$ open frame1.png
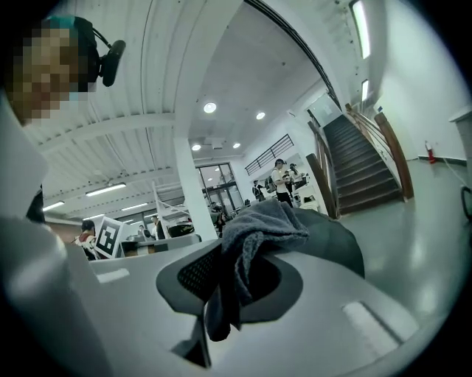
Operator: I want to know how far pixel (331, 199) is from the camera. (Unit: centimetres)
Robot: 164 cm
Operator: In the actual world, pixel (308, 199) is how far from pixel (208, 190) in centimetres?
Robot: 645 cm
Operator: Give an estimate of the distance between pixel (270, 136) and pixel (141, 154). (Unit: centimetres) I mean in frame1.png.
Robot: 702 cm
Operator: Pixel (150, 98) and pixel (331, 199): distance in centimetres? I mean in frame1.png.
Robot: 325 cm
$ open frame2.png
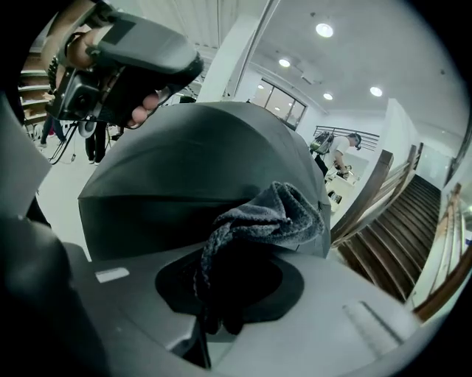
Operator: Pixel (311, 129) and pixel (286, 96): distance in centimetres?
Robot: 267 cm
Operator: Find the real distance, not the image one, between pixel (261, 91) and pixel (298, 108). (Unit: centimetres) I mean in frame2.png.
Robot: 259 cm
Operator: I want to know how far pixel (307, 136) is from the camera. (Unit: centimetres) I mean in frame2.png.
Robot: 628 cm
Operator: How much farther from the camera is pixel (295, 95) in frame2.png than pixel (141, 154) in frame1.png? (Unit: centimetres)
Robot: 315 cm
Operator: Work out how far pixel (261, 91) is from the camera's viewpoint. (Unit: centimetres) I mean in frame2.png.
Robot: 523 cm
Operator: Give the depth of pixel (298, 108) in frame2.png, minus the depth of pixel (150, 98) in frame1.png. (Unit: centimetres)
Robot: 465 cm
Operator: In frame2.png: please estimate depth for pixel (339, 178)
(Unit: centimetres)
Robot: 130 cm
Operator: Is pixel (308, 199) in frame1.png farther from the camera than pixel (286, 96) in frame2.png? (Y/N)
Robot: N
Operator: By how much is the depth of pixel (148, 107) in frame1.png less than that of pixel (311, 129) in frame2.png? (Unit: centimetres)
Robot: 490 cm
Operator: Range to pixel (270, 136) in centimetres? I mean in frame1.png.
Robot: 684 cm
